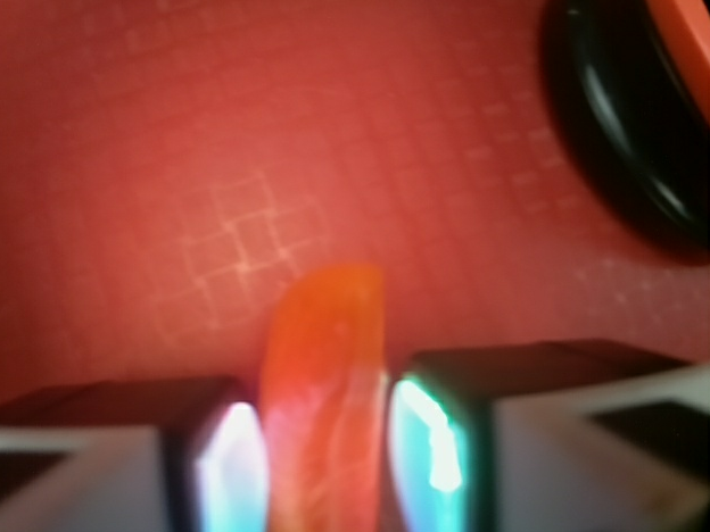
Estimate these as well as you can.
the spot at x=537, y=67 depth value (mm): 90
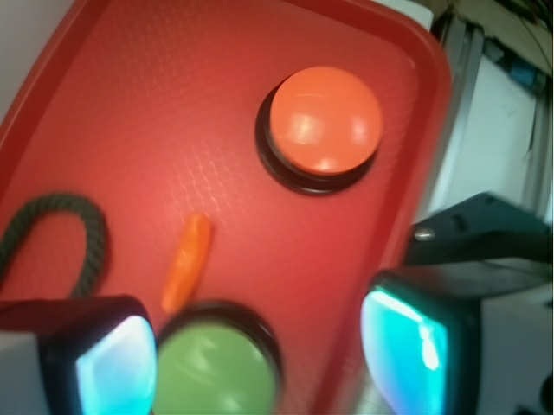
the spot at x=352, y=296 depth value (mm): 197
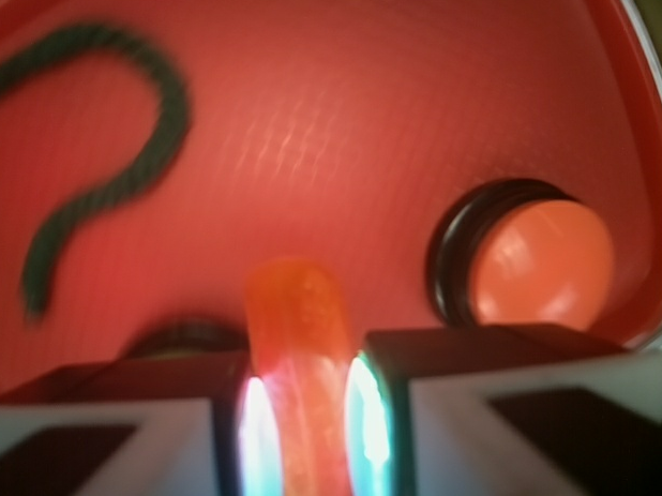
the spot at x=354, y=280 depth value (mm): 186
